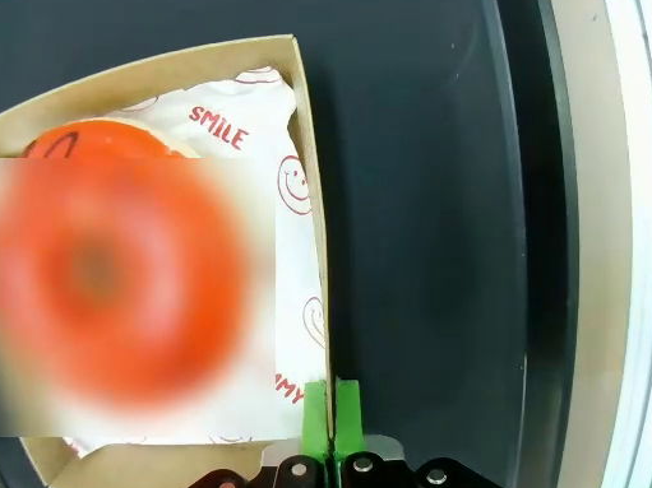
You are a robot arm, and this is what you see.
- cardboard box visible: yes
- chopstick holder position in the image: no chopstick holder in view
